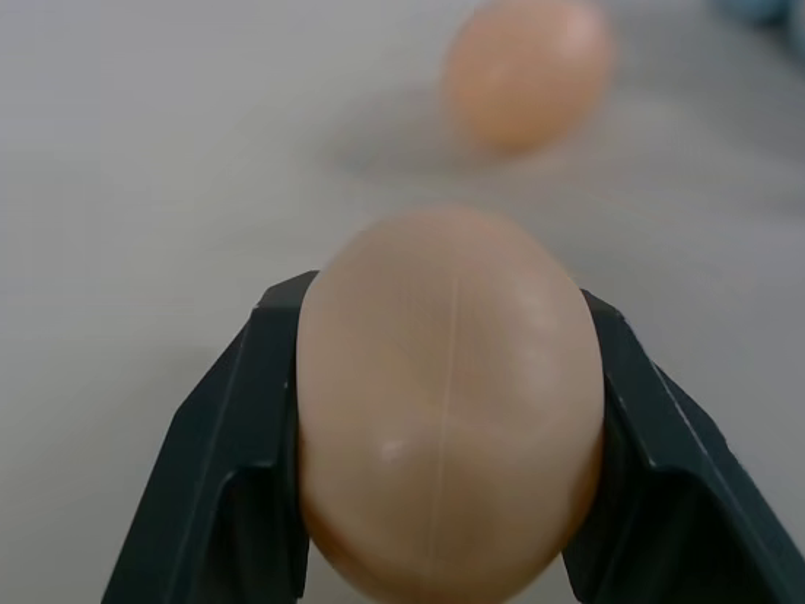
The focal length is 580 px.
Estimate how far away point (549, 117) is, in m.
0.148
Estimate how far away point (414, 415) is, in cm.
6.0
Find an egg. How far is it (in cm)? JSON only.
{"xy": [449, 381], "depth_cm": 6.1}
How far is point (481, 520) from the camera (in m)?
0.058
